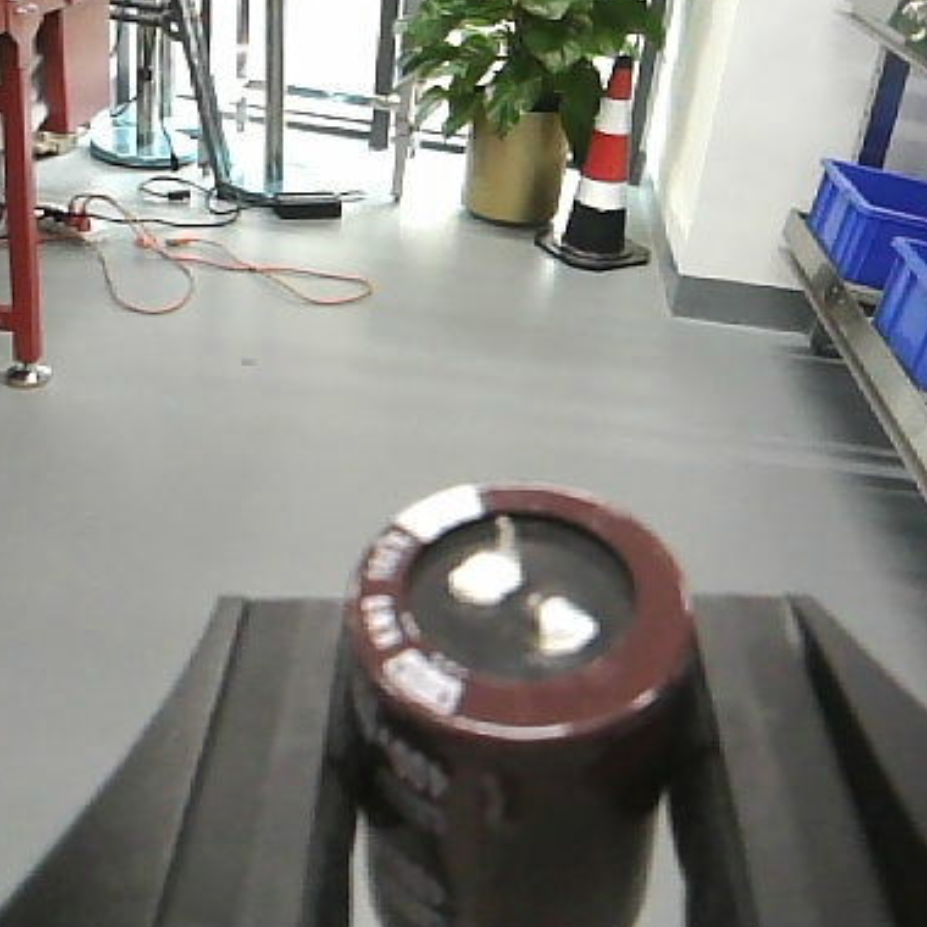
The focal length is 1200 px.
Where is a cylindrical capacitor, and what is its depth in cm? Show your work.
Pixel: (518, 613)
Opposite edges: (362, 733), (674, 733)
Size in pixels = 674 - 362 = 312 px
Actual size ~ 2.5 cm
Depth = focal length * actual size / size in pixels = 1200 * 2.5 / 312 = 9.6 cm
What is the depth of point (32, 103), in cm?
211.4
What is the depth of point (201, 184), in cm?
314.2
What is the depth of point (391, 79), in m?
3.499
